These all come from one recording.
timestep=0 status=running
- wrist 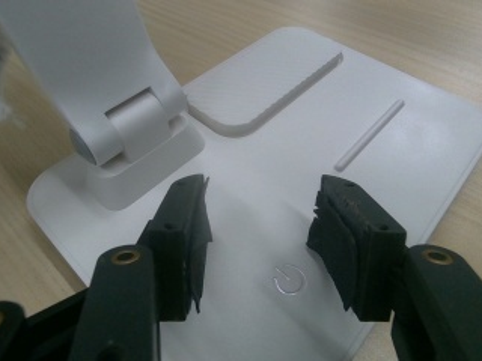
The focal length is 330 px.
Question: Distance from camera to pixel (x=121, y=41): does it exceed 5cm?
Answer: Yes

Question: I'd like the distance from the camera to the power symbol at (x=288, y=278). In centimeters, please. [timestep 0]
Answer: 10.2cm

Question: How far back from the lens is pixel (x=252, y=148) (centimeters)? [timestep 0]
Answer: 13.4cm

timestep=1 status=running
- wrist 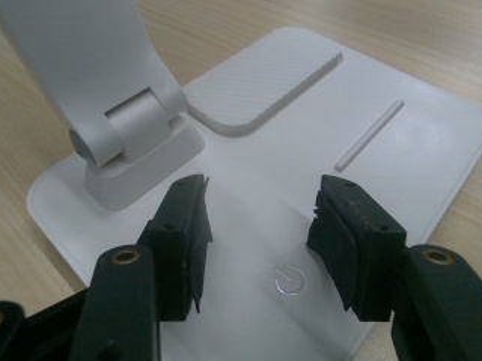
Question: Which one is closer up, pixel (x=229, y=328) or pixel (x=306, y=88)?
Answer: Pixel (x=229, y=328)

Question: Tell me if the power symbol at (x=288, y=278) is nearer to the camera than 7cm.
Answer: No

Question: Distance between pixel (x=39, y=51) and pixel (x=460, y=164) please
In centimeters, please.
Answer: 15.2cm

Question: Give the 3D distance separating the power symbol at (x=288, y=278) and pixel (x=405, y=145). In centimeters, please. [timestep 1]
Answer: 7.8cm

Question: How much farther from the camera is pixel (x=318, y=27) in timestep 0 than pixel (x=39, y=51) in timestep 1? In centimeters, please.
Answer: 14.1cm

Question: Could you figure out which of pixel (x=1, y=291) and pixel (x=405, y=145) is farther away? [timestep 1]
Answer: Pixel (x=405, y=145)

